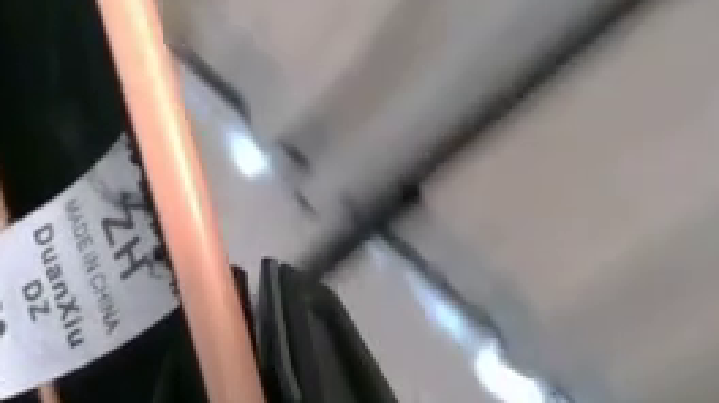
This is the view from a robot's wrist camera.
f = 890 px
Estimate the distance between the camera and the point at 246,224. Answer in feet.
about 5.2 ft
Estimate the distance between the camera and the point at 461,113. Answer in feet.
about 4.9 ft
Estimate the distance between the camera and the point at 472,197. Answer in feet.
about 5.2 ft
Estimate the distance between the camera and the point at 499,393. Answer in feet.
about 5.7 ft
